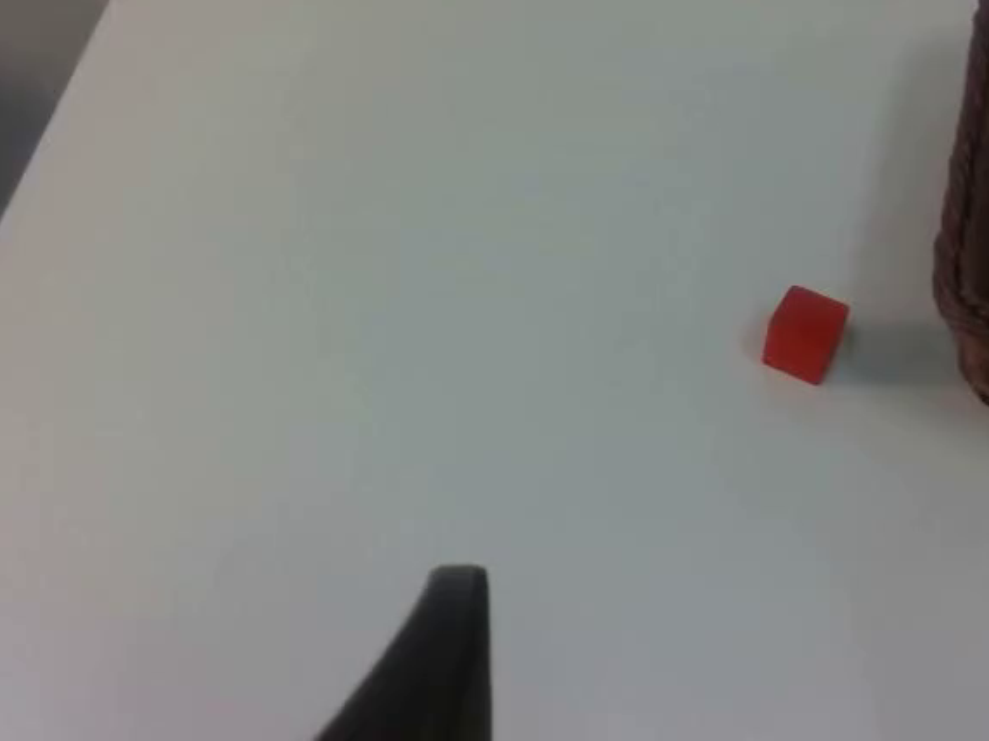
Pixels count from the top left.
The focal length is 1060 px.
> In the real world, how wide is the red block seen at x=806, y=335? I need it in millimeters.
around 32mm
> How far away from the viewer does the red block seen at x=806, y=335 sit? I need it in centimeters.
around 47.8cm
